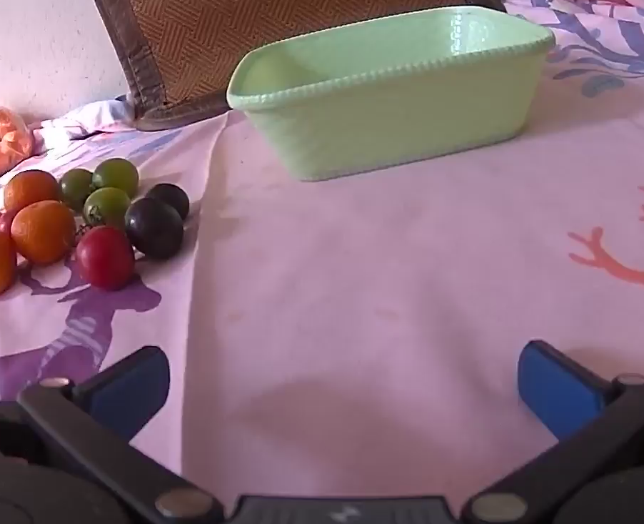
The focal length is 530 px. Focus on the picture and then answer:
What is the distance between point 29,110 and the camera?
0.528 meters

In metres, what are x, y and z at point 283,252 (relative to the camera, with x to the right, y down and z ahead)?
(-0.016, -0.004, 0.225)

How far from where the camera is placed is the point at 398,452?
0.135 m

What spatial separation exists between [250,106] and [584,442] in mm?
205

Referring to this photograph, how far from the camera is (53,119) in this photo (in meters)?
0.538

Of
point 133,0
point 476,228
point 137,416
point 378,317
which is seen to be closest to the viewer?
point 137,416

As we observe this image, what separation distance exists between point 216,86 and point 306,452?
1.426ft

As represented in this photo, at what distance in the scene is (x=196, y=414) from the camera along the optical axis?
0.522ft

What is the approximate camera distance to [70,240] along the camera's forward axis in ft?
0.888

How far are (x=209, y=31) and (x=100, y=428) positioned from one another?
0.491 meters

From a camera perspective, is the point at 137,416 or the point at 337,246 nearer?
the point at 137,416

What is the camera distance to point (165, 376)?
0.128 m

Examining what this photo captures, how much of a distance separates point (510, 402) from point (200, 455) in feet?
0.293

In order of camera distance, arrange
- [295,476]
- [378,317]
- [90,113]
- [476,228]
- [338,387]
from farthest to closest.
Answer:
[90,113], [476,228], [378,317], [338,387], [295,476]

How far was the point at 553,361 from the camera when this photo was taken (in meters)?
0.111

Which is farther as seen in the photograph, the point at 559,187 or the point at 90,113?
the point at 90,113

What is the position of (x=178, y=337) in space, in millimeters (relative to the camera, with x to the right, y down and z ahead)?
(-53, 28, 191)

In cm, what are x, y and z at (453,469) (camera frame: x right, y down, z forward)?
(3.3, 5.4, 12.7)

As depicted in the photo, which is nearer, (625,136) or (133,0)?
(625,136)

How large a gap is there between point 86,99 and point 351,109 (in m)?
0.416

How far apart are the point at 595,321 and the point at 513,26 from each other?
206mm

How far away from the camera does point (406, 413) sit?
0.145m

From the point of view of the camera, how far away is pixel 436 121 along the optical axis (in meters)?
0.247
